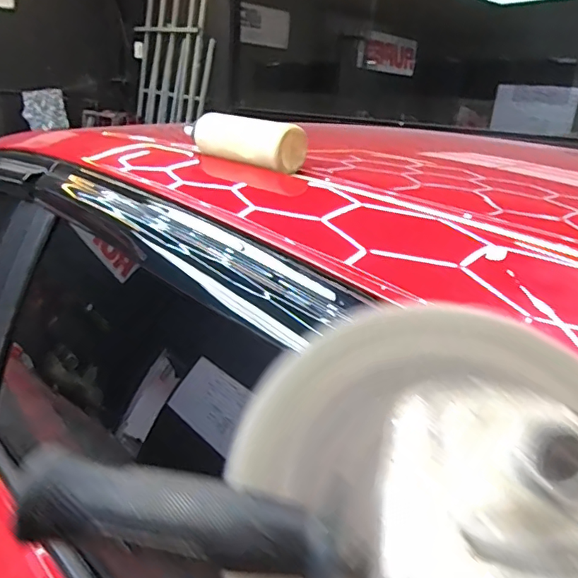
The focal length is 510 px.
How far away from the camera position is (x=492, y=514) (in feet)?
0.557

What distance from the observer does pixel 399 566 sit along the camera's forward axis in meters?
0.160

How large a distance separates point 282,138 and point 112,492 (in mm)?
438

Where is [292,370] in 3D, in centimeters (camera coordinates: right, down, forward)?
(0.2, 4.9, 30.5)

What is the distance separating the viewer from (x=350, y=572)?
0.173 m

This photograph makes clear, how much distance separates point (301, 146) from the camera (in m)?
0.578

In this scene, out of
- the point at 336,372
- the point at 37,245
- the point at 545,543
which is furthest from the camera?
the point at 37,245

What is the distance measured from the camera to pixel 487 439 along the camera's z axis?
188 mm

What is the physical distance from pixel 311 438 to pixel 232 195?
68.3 centimetres

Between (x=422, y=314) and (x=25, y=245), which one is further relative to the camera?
(x=25, y=245)

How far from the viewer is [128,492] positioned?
191 mm

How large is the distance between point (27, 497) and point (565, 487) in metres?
0.186

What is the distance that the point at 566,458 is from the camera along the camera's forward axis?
0.178 metres

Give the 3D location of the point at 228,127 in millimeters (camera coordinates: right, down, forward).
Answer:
(-72, -192, 611)

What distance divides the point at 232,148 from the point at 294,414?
1.311ft

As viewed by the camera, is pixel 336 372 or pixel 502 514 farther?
pixel 336 372

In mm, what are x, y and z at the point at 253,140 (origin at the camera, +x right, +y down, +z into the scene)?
(-41, -171, 592)

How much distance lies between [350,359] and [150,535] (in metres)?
0.152

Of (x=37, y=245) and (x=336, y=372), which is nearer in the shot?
(x=336, y=372)

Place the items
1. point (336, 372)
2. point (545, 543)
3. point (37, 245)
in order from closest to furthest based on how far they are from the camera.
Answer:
point (545, 543) < point (336, 372) < point (37, 245)

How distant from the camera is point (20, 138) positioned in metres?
1.192

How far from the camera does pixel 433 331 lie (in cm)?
30.0

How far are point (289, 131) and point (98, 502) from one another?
45.4cm
